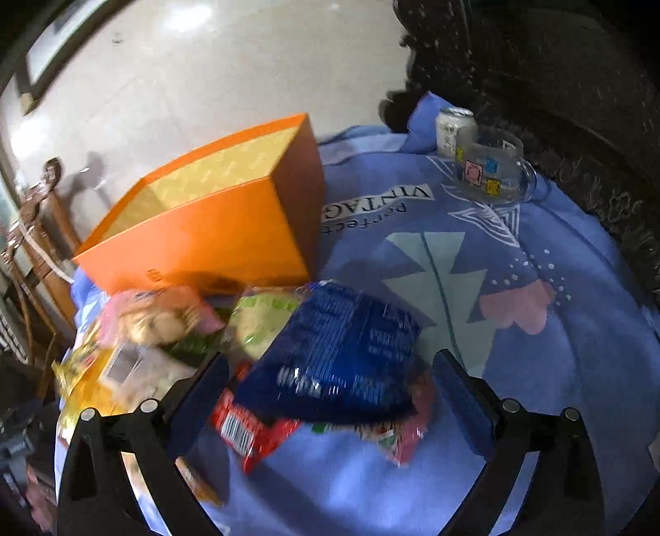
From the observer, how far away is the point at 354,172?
0.36 metres

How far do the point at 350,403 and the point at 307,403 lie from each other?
2.1 centimetres

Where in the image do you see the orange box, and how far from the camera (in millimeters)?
[206,235], 186 millimeters

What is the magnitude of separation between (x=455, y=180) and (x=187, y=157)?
1.330 feet

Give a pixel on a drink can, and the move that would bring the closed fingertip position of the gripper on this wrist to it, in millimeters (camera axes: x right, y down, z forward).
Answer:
(452, 128), offset (166, -247, 147)

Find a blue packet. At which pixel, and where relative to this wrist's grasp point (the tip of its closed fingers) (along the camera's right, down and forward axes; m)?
(342, 351), offset (0.005, -0.001, -0.003)

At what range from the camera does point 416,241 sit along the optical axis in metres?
0.23

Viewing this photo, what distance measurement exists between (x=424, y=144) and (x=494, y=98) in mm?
165

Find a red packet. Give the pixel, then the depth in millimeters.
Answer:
(248, 429), 137 millimeters

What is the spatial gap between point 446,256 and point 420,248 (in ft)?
0.09

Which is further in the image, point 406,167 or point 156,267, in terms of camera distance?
point 406,167

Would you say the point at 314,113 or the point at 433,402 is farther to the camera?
the point at 314,113

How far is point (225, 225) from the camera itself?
0.18 m

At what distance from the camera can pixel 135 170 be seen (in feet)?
1.34

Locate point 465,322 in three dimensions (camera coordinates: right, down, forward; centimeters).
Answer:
(10.3, 3.2, 17.6)

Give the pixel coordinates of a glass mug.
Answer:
(495, 169)

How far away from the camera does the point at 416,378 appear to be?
142 mm

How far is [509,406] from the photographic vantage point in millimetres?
62

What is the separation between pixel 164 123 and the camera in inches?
13.92

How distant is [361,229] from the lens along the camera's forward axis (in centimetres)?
27.4

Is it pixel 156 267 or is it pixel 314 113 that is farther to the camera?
pixel 314 113

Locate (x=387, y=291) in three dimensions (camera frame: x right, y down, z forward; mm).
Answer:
(46, 9, 206)
